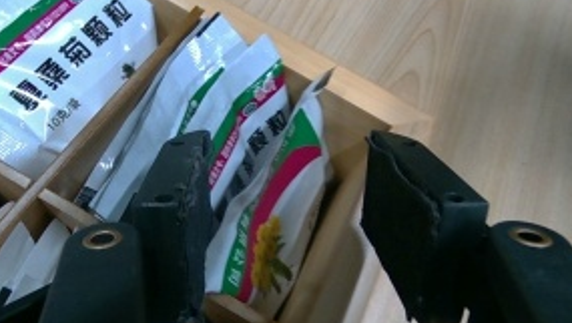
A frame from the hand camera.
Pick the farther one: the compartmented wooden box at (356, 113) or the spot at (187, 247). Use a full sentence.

Of the compartmented wooden box at (356, 113) and the spot at (187, 247), the one with the larger depth is the compartmented wooden box at (356, 113).

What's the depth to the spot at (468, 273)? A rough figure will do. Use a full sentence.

The distance between the lens and the spot at (468, 273) is 79 mm.

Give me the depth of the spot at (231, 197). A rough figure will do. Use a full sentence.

The image puts the spot at (231, 197) at a depth of 116 mm.

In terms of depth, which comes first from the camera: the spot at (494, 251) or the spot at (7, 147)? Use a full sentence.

Weighing the spot at (494, 251) against the spot at (7, 147) for camera distance, the nearer is the spot at (494, 251).

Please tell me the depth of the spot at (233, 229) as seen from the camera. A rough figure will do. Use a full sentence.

The camera's distance to the spot at (233, 229) comes out to 102 mm.

